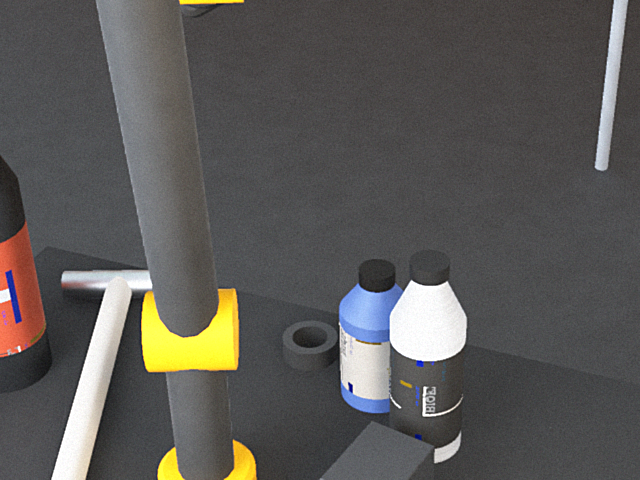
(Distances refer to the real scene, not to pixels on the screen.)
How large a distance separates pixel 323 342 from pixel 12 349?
274mm

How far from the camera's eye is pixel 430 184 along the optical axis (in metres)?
2.652

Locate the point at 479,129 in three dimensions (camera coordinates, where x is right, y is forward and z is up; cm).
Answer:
(39.2, 287.2, 27.2)

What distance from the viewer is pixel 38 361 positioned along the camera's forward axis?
1028mm

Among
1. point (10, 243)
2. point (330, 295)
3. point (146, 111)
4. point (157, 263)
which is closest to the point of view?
point (146, 111)

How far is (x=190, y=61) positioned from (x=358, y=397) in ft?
7.864

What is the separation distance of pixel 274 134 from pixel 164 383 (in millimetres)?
1890

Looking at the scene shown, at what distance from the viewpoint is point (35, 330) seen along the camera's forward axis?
1014mm

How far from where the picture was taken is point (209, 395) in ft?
2.717

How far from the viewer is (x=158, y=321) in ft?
2.605

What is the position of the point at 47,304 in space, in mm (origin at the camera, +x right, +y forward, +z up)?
(-265, 1134, -63)

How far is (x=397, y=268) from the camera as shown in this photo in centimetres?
237.0

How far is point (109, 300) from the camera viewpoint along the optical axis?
1093 mm

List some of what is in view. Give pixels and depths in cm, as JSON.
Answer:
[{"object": "hammer", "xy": [97, 359], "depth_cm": 101.9}]

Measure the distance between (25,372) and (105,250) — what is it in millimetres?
1451

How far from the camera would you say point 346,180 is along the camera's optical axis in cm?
267.7

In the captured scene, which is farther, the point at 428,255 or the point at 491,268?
the point at 491,268

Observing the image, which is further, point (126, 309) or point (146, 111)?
point (126, 309)
